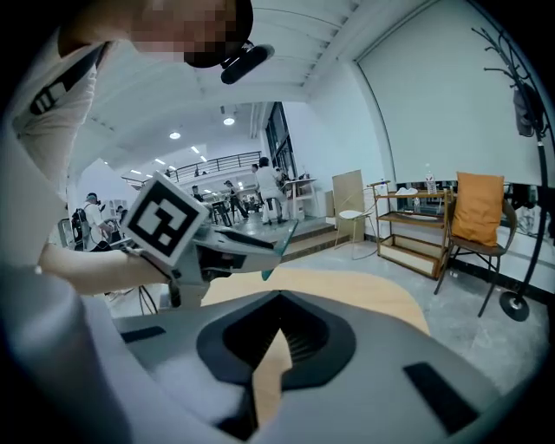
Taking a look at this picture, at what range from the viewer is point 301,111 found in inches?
89.43

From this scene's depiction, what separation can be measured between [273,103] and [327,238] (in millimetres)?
5423

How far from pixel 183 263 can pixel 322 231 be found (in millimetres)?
2090

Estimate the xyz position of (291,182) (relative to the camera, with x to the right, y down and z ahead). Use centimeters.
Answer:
(20.1, -73.8, 216.9)

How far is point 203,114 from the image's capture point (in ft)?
12.985

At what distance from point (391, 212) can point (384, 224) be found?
18.1cm

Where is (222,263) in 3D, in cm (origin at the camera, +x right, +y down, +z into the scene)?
(-6.8, 4.4, 14.4)

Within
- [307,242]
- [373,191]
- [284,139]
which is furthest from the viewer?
[284,139]

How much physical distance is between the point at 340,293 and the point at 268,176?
243.7cm

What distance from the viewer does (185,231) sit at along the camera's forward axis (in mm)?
100

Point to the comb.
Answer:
(282, 244)

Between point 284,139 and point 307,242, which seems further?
point 284,139

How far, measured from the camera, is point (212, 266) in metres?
0.139

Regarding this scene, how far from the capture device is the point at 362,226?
5.420 feet

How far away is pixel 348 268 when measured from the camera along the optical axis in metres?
1.182

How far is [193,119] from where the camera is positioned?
3.964 m

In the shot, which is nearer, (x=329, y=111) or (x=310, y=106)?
(x=329, y=111)

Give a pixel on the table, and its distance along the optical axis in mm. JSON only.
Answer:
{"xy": [346, 291], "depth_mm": 364}

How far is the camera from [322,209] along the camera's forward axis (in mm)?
2435
